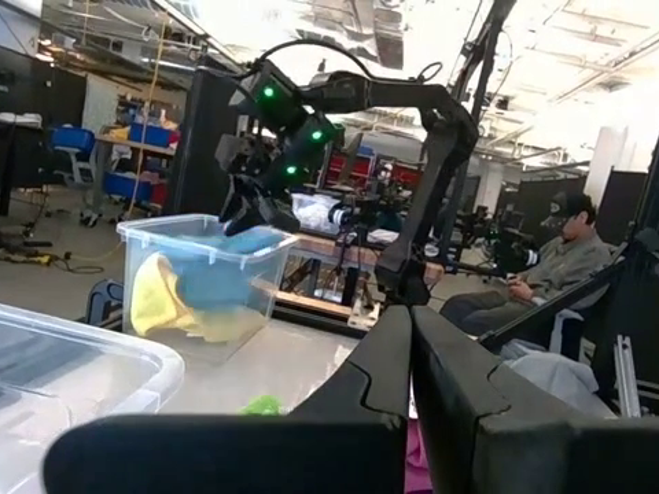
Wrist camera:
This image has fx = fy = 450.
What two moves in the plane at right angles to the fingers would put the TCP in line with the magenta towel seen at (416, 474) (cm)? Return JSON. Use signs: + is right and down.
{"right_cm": 3.1, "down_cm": 28.7}

